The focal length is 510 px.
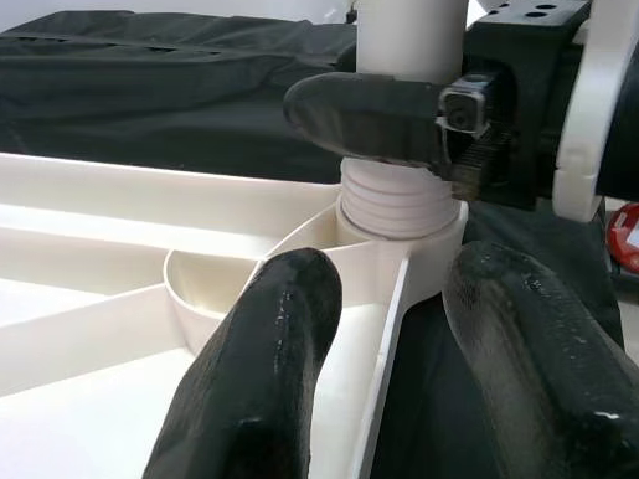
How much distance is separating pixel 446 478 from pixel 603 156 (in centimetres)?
11.8

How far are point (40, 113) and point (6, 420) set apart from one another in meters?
0.315

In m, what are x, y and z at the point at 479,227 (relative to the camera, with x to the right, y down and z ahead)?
(0.088, -0.006, 0.271)

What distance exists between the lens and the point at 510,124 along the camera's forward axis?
0.463 feet

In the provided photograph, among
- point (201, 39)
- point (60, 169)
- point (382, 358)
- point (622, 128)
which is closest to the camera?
point (622, 128)

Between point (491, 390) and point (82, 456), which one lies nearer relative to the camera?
point (491, 390)

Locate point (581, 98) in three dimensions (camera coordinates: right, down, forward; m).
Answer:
(0.068, -0.037, 0.126)

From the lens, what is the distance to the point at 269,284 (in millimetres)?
81

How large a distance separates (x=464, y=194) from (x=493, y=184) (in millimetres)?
14

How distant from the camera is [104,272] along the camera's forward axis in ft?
0.764

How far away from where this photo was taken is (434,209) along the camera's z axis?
201 mm

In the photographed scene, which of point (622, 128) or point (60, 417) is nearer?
point (622, 128)

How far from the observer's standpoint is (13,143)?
0.389 m

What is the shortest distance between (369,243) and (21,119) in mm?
353

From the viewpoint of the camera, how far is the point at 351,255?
208 mm

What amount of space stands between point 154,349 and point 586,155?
171 millimetres

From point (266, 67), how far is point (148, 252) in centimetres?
27.5

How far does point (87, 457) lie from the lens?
0.585 feet

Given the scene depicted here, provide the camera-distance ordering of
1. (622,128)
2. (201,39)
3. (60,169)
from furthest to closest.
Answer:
(201,39) → (60,169) → (622,128)

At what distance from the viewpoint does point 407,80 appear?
6.43 inches

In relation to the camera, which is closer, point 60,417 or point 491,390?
point 491,390

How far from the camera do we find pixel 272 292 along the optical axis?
0.258ft

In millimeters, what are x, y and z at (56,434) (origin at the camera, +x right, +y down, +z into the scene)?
(-95, 71, 185)
